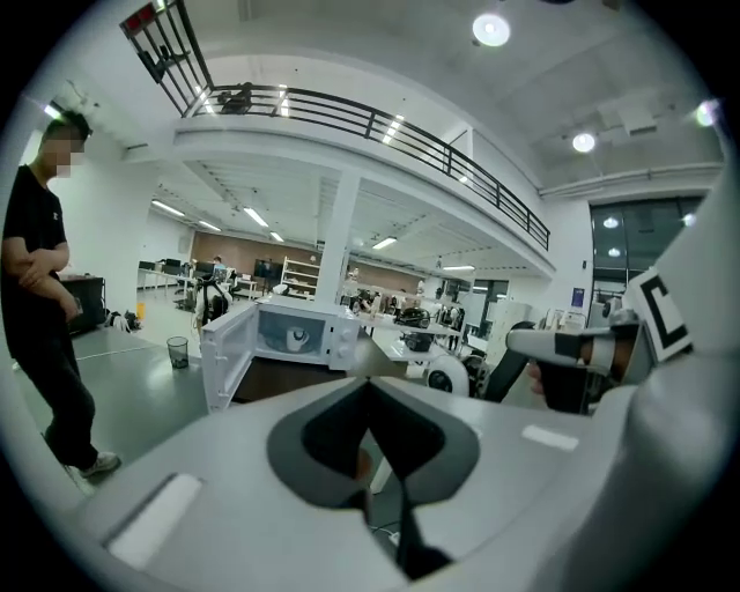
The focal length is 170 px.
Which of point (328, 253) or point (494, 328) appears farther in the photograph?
point (494, 328)

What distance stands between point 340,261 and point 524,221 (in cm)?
387.4

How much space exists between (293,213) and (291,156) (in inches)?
96.84

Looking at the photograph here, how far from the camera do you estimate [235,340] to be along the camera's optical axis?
42.4cm

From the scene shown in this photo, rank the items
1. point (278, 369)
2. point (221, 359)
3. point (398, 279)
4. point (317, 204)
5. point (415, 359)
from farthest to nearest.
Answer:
point (398, 279) → point (317, 204) → point (415, 359) → point (278, 369) → point (221, 359)

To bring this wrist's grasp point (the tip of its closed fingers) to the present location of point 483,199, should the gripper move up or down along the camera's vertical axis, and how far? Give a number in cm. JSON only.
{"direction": "up", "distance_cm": 142.3}

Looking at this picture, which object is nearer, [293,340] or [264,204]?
[293,340]

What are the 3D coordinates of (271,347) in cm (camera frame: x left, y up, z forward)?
(40.9, -22.0, 66.6)

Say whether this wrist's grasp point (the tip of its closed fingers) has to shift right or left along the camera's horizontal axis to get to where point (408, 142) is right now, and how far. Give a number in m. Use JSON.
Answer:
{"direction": "right", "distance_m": 0.565}

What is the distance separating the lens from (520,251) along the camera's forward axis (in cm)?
255.8

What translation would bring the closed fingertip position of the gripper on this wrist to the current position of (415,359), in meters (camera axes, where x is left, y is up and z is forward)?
(-0.611, -0.780, 2.054)

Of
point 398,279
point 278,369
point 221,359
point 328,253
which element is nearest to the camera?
point 221,359

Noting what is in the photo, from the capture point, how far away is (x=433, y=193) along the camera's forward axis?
1896 millimetres

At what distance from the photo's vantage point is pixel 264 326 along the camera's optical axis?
0.64 meters

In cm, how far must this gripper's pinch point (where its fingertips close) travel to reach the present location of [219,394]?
43.7

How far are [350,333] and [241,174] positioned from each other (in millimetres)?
3136

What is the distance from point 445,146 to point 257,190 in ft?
10.76

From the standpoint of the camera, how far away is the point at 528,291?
3.84 m

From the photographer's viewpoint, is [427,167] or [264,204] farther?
[264,204]

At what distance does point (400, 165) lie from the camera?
1670 mm

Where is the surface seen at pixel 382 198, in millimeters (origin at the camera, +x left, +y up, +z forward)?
(-213, 1493, 2474)

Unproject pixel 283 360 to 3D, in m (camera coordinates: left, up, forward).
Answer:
(0.345, -0.266, 0.650)

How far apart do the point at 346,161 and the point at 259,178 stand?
1692mm

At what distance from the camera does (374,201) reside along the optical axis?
8.639 feet

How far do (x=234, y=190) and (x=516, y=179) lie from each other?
237.49 inches

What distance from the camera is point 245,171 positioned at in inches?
78.49

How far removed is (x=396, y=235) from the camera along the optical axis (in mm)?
3797
